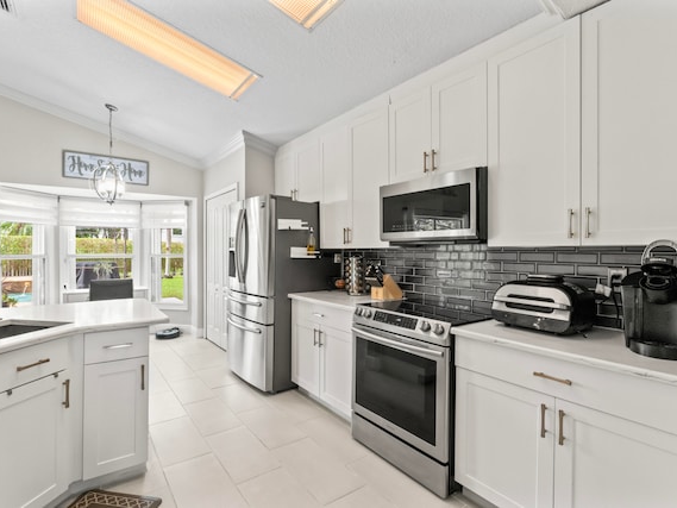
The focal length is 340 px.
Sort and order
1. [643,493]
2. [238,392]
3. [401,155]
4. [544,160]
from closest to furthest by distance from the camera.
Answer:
1. [643,493]
2. [544,160]
3. [401,155]
4. [238,392]

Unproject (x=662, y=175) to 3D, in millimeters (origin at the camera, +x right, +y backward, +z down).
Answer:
(1362, -1496, -331)

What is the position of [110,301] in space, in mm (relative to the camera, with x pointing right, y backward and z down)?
(-1856, -2707, 387)

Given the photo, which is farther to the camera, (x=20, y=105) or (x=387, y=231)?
(x=20, y=105)

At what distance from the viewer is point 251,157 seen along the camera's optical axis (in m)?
4.03

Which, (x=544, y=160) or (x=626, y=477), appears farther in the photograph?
(x=544, y=160)

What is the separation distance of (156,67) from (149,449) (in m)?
2.98

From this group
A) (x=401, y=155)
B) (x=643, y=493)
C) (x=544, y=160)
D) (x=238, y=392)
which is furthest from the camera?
(x=238, y=392)

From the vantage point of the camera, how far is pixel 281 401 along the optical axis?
3029 mm

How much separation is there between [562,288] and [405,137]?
149cm

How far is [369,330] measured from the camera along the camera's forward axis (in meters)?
2.30

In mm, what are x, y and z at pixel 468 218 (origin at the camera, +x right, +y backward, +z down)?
(783, -2108, -216)

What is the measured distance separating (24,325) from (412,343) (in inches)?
88.0

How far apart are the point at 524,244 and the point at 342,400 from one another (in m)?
1.70

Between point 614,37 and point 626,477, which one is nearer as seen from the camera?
point 626,477

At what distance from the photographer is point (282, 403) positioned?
298 cm

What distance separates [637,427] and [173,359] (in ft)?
14.0

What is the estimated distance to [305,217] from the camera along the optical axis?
338 centimetres

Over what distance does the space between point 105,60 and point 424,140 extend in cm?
275

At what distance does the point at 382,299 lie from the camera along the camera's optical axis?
2748 mm

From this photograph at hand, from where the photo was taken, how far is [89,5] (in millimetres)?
2230

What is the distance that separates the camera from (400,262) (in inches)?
120

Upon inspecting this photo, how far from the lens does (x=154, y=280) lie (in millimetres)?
5444
